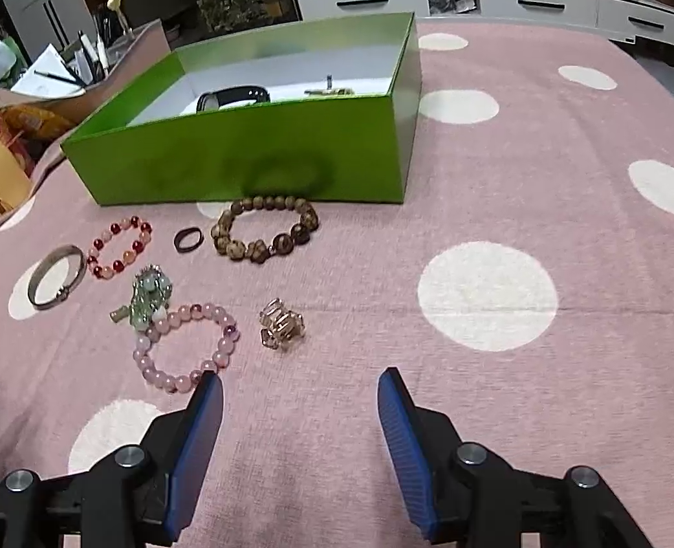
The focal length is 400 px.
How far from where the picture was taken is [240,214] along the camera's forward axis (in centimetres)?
26.5

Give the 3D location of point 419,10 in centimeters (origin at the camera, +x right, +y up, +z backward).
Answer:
(39.9, 118.8, -149.6)

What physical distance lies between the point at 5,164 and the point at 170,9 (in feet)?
11.277

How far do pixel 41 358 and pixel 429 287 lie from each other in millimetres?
249

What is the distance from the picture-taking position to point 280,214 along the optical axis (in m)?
0.257

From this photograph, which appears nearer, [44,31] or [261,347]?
[261,347]

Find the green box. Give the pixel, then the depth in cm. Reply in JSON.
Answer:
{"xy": [243, 161], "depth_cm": 24.4}

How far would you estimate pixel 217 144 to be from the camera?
0.236 meters

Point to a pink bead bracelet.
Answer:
(187, 347)

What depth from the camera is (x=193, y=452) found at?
0.269ft

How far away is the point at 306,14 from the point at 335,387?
6.214 feet

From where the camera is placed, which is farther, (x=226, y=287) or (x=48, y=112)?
(x=48, y=112)

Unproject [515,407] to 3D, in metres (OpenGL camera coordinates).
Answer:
(0.076, -0.055, -0.150)

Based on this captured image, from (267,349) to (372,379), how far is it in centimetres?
5.5

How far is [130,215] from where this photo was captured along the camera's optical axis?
29.5 cm

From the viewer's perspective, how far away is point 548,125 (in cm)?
28.0

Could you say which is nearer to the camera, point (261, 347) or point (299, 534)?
point (299, 534)

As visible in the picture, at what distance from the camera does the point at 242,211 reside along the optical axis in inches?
10.43

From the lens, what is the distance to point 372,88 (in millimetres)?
359
